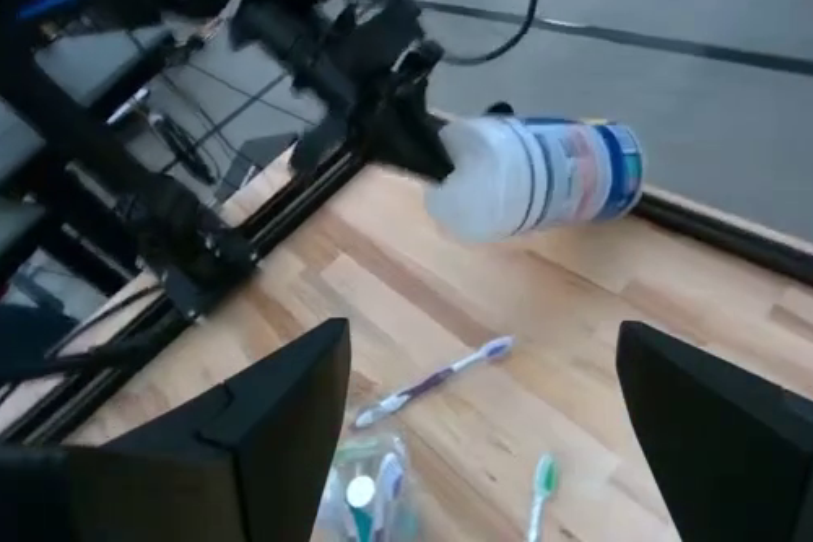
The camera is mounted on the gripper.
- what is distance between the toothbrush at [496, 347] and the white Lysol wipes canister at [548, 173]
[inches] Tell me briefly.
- roughly 7.0 inches
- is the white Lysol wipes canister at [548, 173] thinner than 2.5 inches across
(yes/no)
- no
